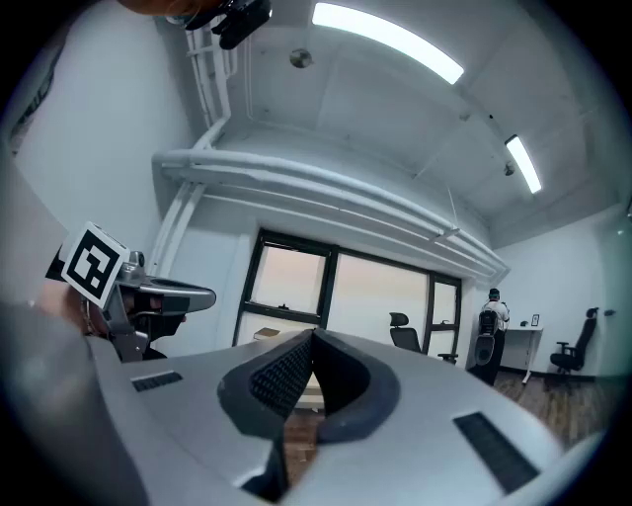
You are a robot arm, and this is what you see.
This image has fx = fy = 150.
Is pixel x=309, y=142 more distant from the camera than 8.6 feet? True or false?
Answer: false
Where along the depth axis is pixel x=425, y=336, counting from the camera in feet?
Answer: 5.7 feet
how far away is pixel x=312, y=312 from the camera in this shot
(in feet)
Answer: 5.2 feet
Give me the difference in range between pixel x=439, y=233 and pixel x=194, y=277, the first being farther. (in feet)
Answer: 0.7 feet
